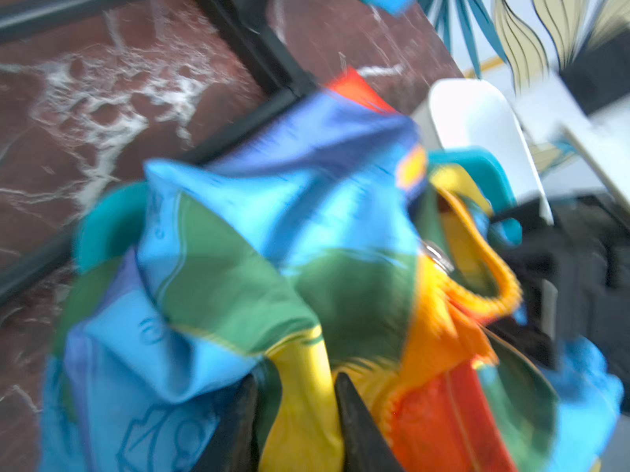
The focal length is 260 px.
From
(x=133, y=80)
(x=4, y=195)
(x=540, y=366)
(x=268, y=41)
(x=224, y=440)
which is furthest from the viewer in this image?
(x=268, y=41)

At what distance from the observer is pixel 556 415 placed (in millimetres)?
131

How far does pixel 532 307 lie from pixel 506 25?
20.60 inches

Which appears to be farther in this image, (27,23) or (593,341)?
(27,23)

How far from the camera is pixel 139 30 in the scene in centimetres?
25.5

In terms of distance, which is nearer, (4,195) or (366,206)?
(366,206)

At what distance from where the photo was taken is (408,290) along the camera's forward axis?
0.116 meters

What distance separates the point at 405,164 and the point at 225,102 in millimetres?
221

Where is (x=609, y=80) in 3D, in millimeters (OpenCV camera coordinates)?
(133, -66, 131)

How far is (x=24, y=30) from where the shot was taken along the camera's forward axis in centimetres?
20.7

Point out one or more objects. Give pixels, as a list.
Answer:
- rainbow-striped jacket (245, 265)

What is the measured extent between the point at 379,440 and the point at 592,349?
14.1 cm

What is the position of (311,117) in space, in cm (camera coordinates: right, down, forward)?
(-0.3, -6.7, 16.0)

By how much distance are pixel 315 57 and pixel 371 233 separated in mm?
314

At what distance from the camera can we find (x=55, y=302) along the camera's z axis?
188 mm

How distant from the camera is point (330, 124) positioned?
0.160 metres

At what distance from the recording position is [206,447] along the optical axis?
0.063 m

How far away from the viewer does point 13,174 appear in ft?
0.628
